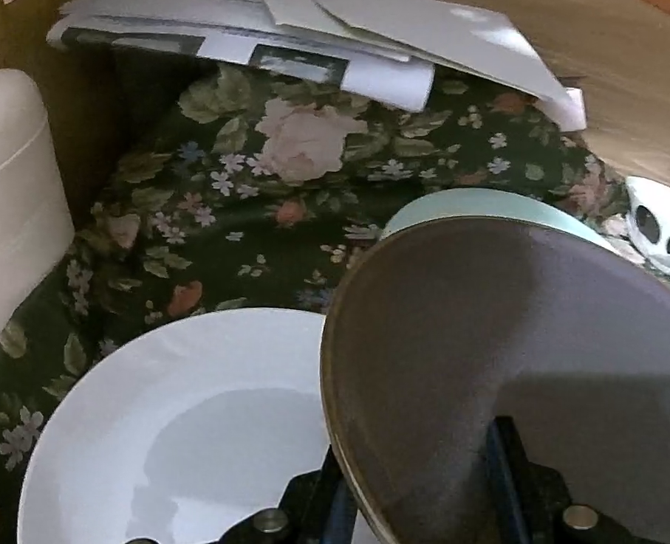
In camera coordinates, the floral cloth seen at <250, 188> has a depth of 272 mm.
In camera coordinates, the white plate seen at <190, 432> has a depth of 173 mm.
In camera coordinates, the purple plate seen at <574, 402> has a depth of 141 mm.
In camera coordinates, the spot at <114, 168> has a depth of 251 mm.
